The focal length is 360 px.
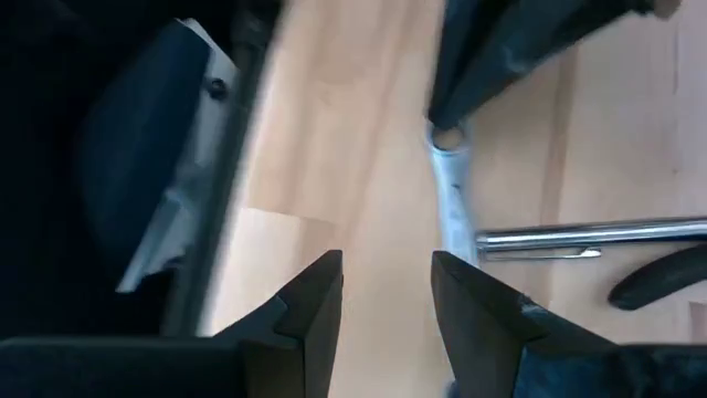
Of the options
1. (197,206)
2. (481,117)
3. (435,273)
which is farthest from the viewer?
(197,206)

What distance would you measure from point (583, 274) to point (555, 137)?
0.055 m

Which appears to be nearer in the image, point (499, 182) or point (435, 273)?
point (435, 273)

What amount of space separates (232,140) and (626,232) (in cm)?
17.2

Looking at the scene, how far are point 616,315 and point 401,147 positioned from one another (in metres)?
0.103

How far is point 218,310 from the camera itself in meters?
0.161

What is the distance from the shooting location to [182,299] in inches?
6.54

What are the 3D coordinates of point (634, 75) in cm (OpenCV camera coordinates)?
(11.2, -5.0, 14.2)

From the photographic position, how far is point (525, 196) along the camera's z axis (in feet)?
0.467

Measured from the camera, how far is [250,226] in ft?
0.544

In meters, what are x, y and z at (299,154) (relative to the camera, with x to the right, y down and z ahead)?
(-0.026, -0.022, 0.168)

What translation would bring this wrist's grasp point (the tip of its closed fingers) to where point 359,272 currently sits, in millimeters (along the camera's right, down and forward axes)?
(-9, 12, 42)

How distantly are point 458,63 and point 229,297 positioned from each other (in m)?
0.138

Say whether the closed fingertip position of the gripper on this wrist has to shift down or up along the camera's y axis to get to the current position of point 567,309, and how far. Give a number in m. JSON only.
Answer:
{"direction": "down", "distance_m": 0.022}

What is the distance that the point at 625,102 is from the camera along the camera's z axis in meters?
0.141

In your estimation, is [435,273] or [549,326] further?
[435,273]

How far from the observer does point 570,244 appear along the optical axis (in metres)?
0.133

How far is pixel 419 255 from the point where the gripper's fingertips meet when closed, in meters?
0.041

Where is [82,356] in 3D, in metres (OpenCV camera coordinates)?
(-0.027, 0.015, 0.034)

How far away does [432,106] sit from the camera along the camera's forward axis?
0.150 metres

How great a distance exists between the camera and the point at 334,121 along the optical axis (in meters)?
0.167

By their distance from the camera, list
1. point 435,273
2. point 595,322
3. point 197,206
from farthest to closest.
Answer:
point 197,206, point 595,322, point 435,273

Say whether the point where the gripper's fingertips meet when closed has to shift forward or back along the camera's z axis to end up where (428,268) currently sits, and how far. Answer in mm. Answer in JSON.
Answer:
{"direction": "forward", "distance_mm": 36}

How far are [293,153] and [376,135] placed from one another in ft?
0.131

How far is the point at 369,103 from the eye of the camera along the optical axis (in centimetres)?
16.5

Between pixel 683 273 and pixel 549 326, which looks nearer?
pixel 549 326

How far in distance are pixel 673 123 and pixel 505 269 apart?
0.085 m
